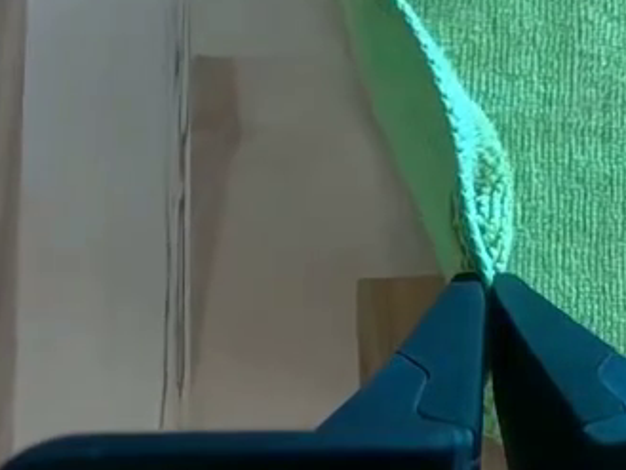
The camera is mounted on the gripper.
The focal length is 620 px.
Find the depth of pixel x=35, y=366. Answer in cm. About 17.6cm.
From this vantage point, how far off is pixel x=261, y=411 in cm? About 17.0cm.
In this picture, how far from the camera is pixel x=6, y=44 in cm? About 18.3cm.
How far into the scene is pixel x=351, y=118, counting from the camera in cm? About 17.4cm.
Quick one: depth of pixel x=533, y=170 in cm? About 16.7cm.
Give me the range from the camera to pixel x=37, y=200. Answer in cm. About 17.9cm.
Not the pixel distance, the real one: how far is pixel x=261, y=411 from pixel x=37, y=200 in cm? About 8.2cm.
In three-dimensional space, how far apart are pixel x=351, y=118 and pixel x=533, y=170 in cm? About 5.4cm.
